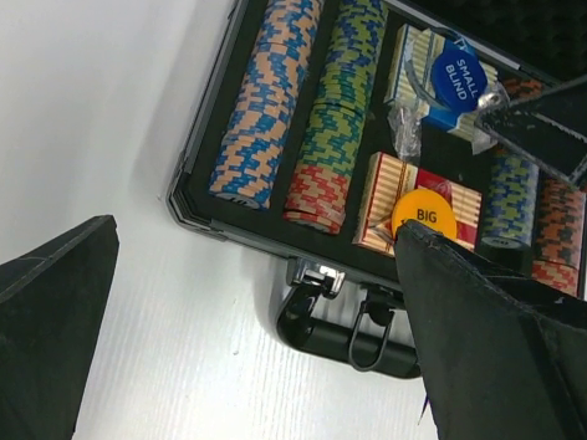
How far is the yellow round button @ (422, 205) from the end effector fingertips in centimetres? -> The gap is 20.3 cm.
